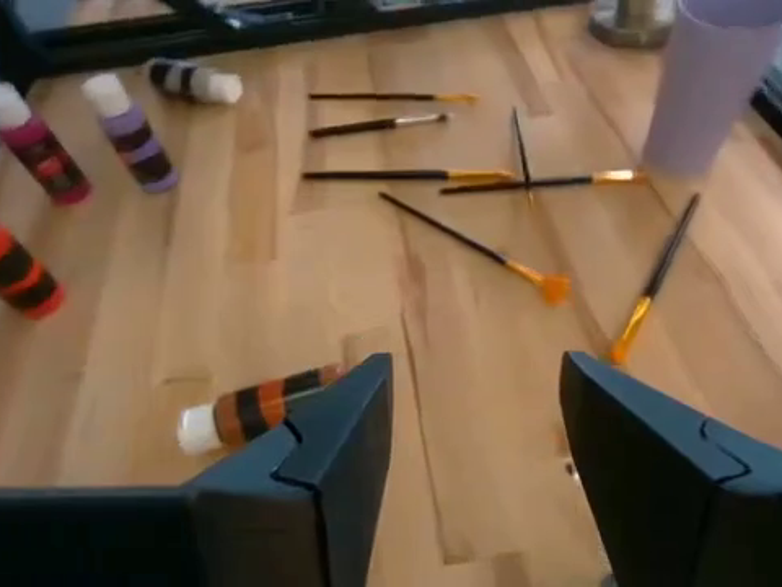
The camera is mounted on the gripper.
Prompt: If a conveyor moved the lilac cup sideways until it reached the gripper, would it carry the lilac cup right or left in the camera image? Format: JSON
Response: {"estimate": "left"}

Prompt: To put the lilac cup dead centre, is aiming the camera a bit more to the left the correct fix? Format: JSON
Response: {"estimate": "no"}

